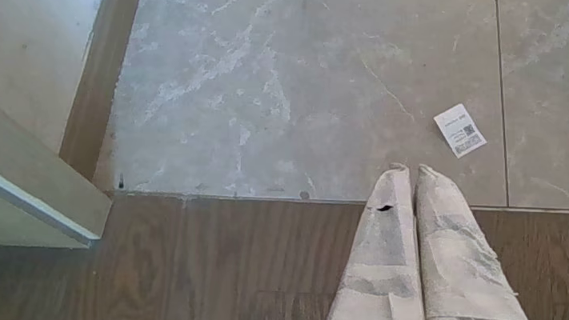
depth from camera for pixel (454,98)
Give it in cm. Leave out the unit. 78.8
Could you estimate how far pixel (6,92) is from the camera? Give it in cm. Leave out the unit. 65.7
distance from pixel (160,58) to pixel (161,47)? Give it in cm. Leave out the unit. 2.3
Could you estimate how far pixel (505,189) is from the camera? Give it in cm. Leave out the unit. 70.9
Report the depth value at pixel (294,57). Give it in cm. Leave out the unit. 86.8
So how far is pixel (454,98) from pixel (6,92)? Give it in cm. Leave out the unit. 59.2
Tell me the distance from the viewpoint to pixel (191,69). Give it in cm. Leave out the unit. 88.4
